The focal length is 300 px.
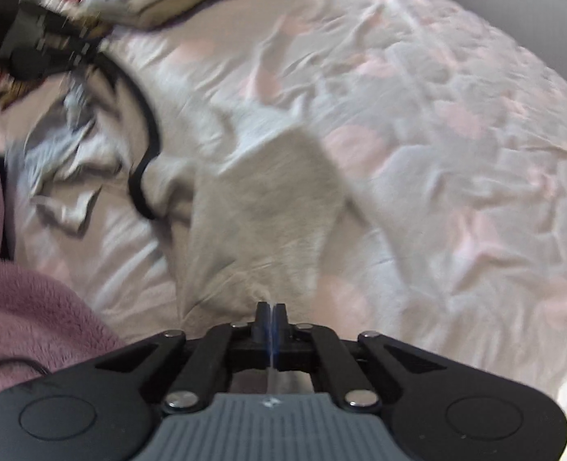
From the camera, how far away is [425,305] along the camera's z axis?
22.7 centimetres

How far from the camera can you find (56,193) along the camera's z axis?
26.3 centimetres

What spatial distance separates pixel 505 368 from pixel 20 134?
2.127 feet

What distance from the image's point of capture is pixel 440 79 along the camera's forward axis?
1.295 feet

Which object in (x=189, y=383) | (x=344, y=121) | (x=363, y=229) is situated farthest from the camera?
(x=344, y=121)

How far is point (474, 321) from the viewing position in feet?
0.73

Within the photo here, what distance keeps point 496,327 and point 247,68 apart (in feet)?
1.34

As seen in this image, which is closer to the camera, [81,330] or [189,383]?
[189,383]

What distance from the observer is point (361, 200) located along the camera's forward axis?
274 millimetres

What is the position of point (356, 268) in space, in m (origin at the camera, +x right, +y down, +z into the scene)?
(0.059, 0.031, 0.241)

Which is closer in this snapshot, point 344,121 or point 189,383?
point 189,383

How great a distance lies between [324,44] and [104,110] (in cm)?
32.7

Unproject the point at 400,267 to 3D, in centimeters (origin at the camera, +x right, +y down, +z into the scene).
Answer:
(9.8, 3.1, 24.2)

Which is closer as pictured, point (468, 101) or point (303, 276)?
point (303, 276)

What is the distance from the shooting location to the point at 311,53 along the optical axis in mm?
387

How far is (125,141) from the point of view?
276 mm

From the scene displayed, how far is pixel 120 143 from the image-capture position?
0.27 m

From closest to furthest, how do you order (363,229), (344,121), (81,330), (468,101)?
(81,330), (363,229), (344,121), (468,101)

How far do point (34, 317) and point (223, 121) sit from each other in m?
0.24

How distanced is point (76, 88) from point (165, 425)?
1.361 ft

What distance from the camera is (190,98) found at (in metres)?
0.29

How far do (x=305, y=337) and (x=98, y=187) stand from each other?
273 mm

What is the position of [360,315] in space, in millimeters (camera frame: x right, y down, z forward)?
(59, 64, 222)
